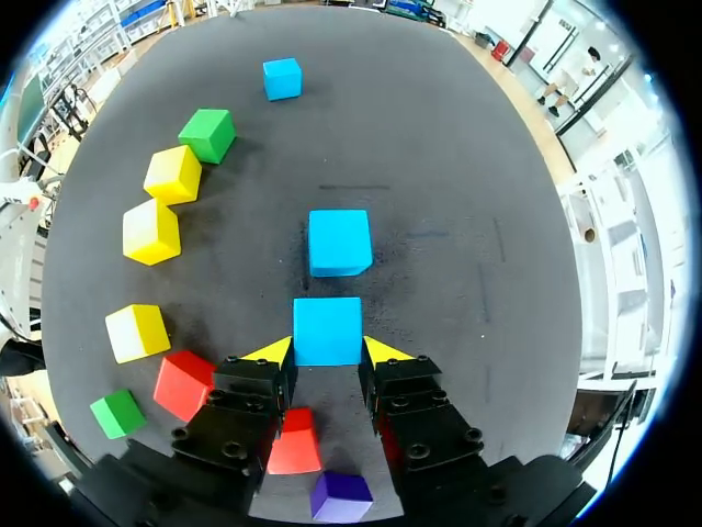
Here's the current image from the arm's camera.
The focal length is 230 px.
the gripped blue cube at (329,331) distance to camera: 94 millimeters.
point (248,112) distance to camera: 164 millimeters.
point (463,379) distance to camera: 131 millimeters.
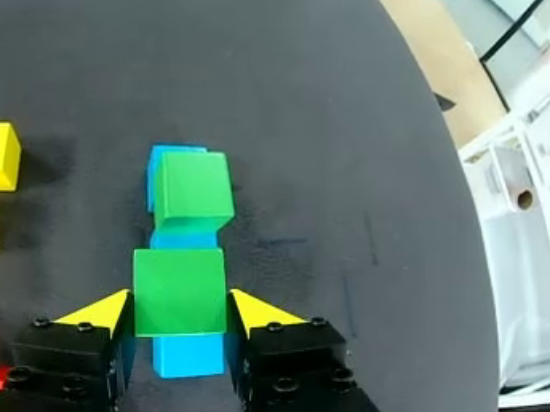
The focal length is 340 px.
the blue cube at (187,355) distance to camera: 140 millimeters.
point (147,5) distance to camera: 241 millimeters.
point (135,79) distance to camera: 210 millimeters.
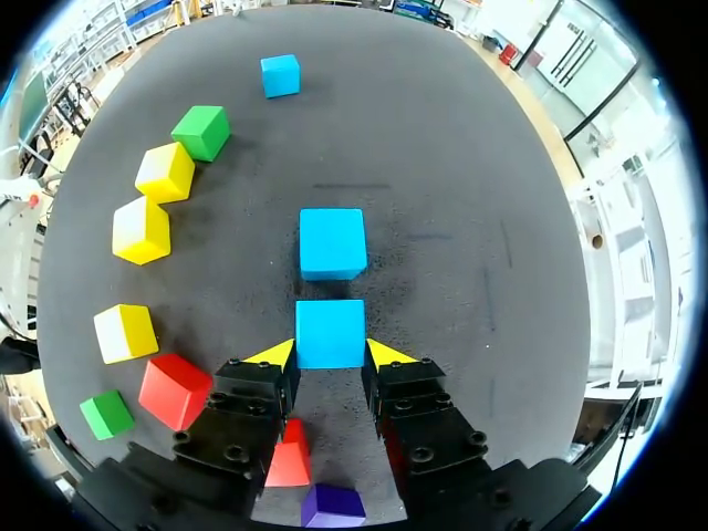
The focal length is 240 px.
the blue cube at (330,329) distance to camera: 95 millimeters.
point (240,353) distance to camera: 115 millimeters.
point (489,408) distance to camera: 118 millimeters.
